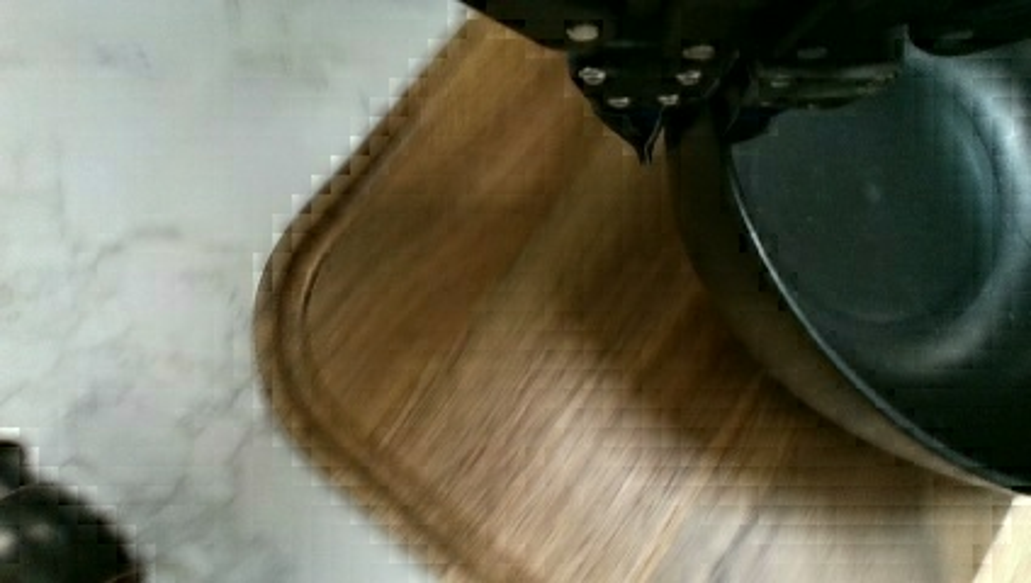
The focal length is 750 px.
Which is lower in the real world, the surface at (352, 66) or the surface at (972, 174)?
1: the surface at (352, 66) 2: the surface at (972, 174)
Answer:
1
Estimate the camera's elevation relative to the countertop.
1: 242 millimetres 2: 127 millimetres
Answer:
1
